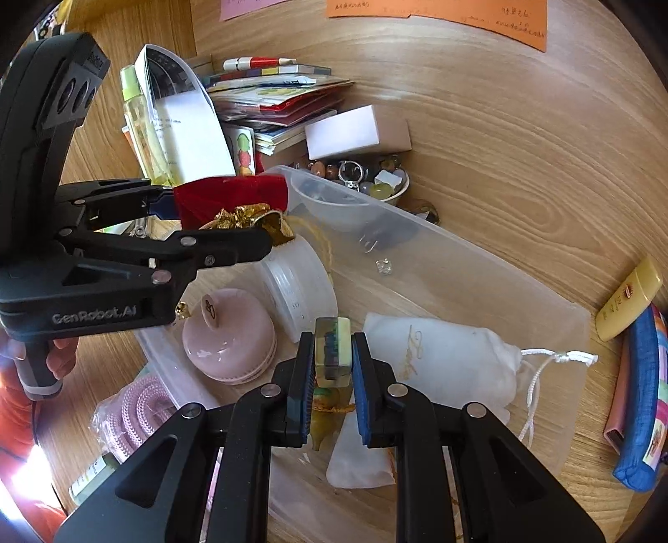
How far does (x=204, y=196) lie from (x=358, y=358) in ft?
0.38

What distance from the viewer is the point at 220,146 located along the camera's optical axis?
0.20 meters

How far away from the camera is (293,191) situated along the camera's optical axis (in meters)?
0.22

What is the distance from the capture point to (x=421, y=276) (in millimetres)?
183

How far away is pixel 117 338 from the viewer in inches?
7.08

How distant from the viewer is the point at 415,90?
7.23 inches

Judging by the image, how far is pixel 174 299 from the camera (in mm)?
81

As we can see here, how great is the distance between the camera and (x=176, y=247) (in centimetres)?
8.8

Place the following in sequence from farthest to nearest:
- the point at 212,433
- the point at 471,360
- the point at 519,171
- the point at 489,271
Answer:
the point at 519,171 → the point at 489,271 → the point at 471,360 → the point at 212,433

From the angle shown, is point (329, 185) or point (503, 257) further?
point (503, 257)

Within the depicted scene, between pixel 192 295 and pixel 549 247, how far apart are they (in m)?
0.35

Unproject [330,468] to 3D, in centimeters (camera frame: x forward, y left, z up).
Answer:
(11.3, -0.1, -10.4)

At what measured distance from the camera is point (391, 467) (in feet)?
0.31

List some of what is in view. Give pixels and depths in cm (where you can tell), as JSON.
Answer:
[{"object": "small clear resin block", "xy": [333, 353]}, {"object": "white drawstring bag", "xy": [447, 359], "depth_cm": 10.9}, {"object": "white jar", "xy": [301, 276], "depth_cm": 13.4}]

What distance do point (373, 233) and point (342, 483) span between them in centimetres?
17.0

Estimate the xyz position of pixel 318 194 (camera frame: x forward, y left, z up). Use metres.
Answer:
(0.199, 0.009, 0.066)

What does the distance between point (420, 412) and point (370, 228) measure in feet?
0.48

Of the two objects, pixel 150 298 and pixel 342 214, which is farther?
pixel 342 214
